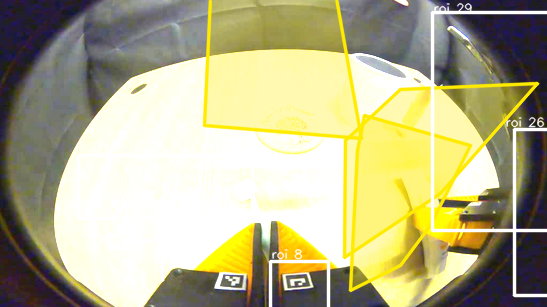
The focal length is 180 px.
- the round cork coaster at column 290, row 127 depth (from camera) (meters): 0.23
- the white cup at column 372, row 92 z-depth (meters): 0.18
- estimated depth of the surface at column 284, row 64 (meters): 0.37
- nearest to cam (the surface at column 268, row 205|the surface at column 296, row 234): surface at column 296, row 234
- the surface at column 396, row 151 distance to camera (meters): 0.21
